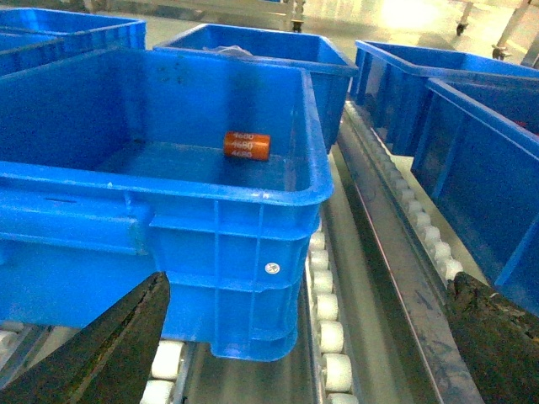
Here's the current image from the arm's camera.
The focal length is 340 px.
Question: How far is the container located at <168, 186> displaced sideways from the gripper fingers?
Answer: 6.9 centimeters to the left

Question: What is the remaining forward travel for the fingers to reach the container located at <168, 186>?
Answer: 9.5 centimeters

